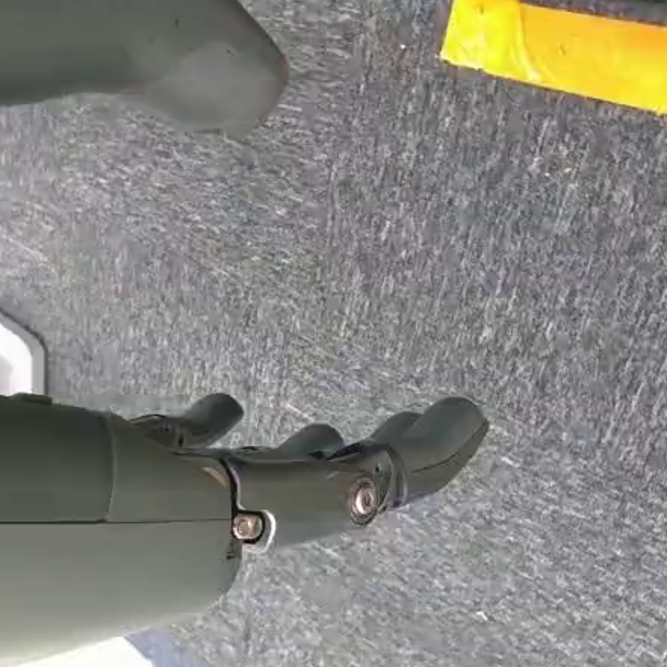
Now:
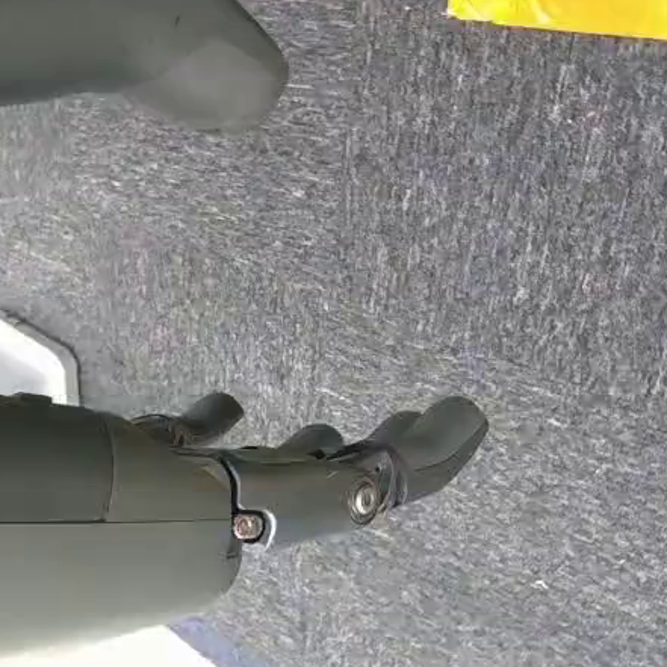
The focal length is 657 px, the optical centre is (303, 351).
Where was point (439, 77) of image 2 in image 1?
[427, 117]
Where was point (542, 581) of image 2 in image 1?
[482, 612]
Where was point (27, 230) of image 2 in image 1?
[8, 216]
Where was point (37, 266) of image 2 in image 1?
[14, 253]
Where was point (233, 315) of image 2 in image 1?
[206, 323]
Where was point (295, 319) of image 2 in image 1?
[267, 334]
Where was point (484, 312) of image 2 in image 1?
[450, 347]
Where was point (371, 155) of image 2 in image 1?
[355, 183]
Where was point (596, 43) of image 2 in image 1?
[578, 103]
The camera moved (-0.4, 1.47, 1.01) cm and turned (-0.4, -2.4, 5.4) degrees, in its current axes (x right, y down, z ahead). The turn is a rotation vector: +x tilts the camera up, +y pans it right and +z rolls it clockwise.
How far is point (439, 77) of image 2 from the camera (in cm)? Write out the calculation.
Match in image 1: (427, 117)
Lens distortion: small
Corrected for the turn = (427, 117) rotated by (0.4, 2.4, -5.4) degrees = (433, 98)
Parallax in y = 98 - 77 = 21 px
Pixels from centre = 98 - 351 = -253 px
Depth = (focal length × move down - pixels from centre × move ahead) / parallax = (657 × 1.47 - (-253) × 1.01) / 21 = (965.79 - (-255.53)) / 21 = 1221.32 / 21 = 58.2 cm
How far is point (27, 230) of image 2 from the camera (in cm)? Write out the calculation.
Match in image 1: (8, 216)
Lens distortion: small
Corrected for the turn = (8, 216) rotated by (0.4, 2.4, -5.4) degrees = (29, 240)
Parallax in y = 240 - 230 = 10 px
Pixels from centre = 240 - 351 = -111 px
Depth = (focal length × move down - pixels from centre × move ahead) / parallax = (657 × 1.47 - (-111) × 1.01) / 10 = (965.79 - (-112.11)) / 10 = 1077.9 / 10 = 107.8 cm
